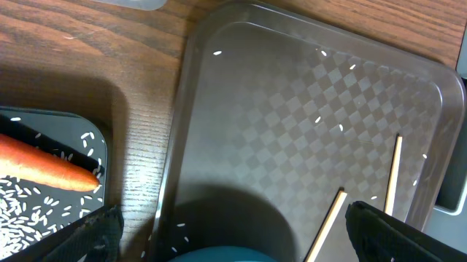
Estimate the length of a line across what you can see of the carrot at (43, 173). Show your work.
Physical size ≈ 2.2 cm
Edges: (39, 183), (51, 155)
Size in pixels = √((51 - 39)² + (183 - 155)²) = 30 px
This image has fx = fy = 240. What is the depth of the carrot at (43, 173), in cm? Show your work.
Depth = focal length · physical size / size in pixels = 240 · 2.2 / 30 = 17.6 cm
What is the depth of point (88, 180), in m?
0.184
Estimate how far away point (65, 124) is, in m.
0.186
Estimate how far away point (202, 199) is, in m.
0.222
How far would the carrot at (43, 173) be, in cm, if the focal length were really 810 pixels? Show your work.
Depth = focal length · physical size / size in pixels = 810 · 2.2 / 30 = 59.4 cm
